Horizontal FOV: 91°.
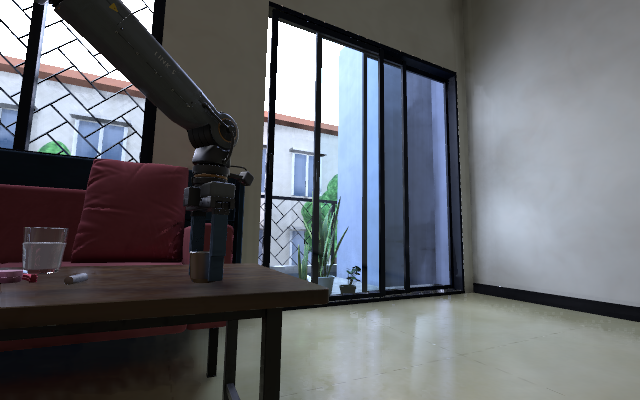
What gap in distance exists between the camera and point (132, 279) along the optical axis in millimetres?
610

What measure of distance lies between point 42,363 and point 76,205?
0.70m

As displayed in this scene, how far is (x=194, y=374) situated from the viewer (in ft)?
3.90

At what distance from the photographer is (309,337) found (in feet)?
5.43

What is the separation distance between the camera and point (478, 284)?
3151 mm

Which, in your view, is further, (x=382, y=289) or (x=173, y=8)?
(x=382, y=289)

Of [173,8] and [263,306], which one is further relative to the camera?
[173,8]

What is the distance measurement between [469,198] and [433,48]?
162.1cm

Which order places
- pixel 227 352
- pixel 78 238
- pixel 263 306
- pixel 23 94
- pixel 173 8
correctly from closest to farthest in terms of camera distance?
pixel 263 306
pixel 227 352
pixel 78 238
pixel 23 94
pixel 173 8

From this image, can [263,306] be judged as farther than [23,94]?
No

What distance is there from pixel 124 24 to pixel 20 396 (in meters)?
1.24

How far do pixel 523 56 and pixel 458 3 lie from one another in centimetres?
114.1

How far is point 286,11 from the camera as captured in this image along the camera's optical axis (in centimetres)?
250.0

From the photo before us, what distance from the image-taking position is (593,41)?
8.052 feet

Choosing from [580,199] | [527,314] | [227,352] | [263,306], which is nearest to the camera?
[263,306]

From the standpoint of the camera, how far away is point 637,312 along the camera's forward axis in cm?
211.4

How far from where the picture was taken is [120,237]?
1413 millimetres

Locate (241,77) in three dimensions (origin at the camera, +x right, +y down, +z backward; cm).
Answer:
(-56.9, -88.8, -227.0)

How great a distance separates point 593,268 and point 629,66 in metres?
1.49

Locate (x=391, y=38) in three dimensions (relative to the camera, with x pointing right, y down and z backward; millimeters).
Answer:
(688, -1554, -3012)

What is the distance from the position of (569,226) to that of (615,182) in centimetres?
43.7

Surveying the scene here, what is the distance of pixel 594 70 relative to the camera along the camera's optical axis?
7.988 feet

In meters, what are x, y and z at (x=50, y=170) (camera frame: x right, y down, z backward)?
(-1.427, -0.156, -1.657)
